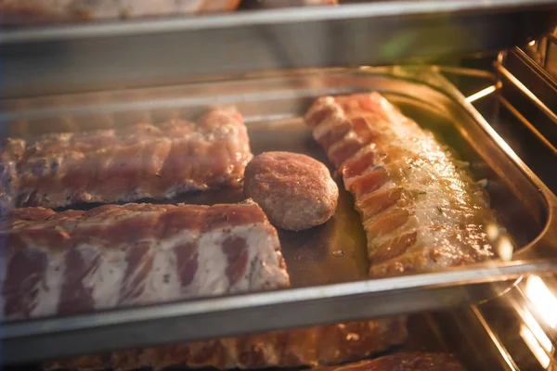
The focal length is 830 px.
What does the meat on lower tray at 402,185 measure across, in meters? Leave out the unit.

0.110

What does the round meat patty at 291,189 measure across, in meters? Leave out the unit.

0.098

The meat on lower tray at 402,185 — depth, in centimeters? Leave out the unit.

82.2

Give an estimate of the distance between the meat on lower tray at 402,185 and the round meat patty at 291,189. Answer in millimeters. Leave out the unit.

110

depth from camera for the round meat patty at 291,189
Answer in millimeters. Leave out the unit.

816

